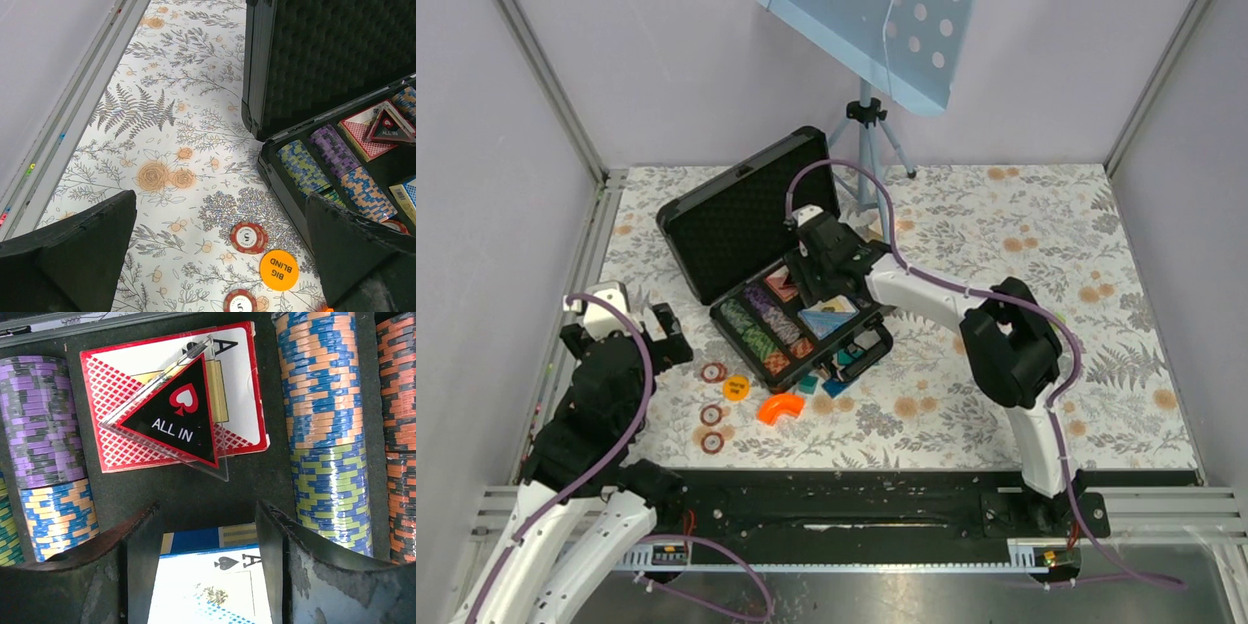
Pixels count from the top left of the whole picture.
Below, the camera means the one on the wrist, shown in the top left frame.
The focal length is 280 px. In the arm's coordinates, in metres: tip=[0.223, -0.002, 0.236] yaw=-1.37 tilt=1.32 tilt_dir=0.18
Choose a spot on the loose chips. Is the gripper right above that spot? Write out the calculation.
Loose chips: pixel (249, 237)
Where the gripper would land: (205, 255)
Error right in the picture: about 0.054 m
Error up in the picture: about 0.022 m
Picture right, in the arm's axes = (cos(yaw), sin(yaw)) = (cos(-1.37), sin(-1.37)) = (0.199, -0.980)
Picture up, in the arm's axes = (-sin(yaw), cos(yaw)) = (0.980, 0.199)
Move = error right * picture right + error up * picture up = 0.054 * (0.199, -0.980) + 0.022 * (0.980, 0.199) = (0.032, -0.049) m
Target = tip + move = (0.223, -0.002) + (0.032, -0.049) = (0.255, -0.051) m
Length of the move = sqrt(0.032^2 + (-0.049)^2) = 0.059 m
Lined up (within 0.02 m)? 0.059 >= 0.02, so no
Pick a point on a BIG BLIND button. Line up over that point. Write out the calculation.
BIG BLIND button: pixel (278, 269)
Where the gripper would land: (205, 255)
Error right in the picture: about 0.091 m
Error up in the picture: about -0.018 m
Picture right, in the arm's axes = (cos(yaw), sin(yaw)) = (cos(-1.37), sin(-1.37)) = (0.199, -0.980)
Picture up, in the arm's axes = (-sin(yaw), cos(yaw)) = (0.980, 0.199)
Move = error right * picture right + error up * picture up = 0.091 * (0.199, -0.980) + (-0.018) * (0.980, 0.199) = (0.000, -0.093) m
Target = tip + move = (0.223, -0.002) + (0.000, -0.093) = (0.223, -0.095) m
Length of the move = sqrt(0.000^2 + (-0.093)^2) = 0.093 m
Lined up to begin with (within 0.02 m)? 0.093 >= 0.02, so no
